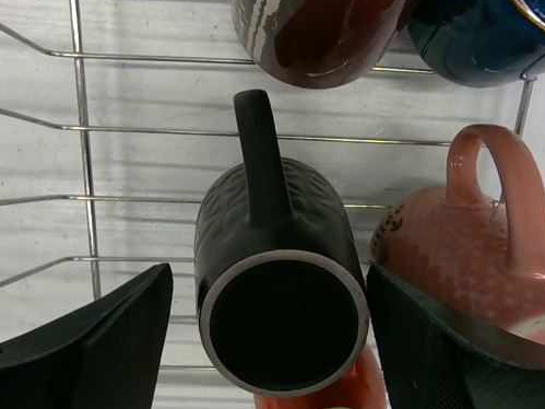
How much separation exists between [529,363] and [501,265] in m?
0.078

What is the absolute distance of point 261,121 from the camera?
0.146 metres

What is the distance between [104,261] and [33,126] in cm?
7.7

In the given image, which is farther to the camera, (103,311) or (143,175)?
(143,175)

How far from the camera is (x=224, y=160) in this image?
215mm

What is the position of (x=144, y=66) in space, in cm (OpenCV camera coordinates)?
(-6.0, -6.5, 20.2)

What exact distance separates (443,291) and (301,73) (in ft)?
0.295

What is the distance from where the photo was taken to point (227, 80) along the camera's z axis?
0.671 ft

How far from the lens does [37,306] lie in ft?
0.772

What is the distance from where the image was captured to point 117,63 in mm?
201

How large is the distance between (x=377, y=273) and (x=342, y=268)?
19mm

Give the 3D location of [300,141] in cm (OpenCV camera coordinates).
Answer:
(1.4, -3.1, 21.4)

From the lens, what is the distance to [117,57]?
0.199 metres

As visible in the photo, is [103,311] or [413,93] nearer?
[103,311]

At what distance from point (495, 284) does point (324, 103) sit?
0.116 meters

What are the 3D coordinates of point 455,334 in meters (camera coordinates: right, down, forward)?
(0.036, 0.025, 0.083)

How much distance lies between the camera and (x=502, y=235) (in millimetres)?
146

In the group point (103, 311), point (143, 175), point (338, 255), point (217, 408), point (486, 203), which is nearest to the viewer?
point (103, 311)

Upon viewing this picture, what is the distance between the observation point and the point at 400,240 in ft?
0.576

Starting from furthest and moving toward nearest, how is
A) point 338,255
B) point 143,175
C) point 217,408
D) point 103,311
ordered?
1. point 217,408
2. point 143,175
3. point 338,255
4. point 103,311

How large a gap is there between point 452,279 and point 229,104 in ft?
0.417

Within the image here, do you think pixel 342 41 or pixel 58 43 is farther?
pixel 58 43

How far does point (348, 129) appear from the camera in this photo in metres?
0.213
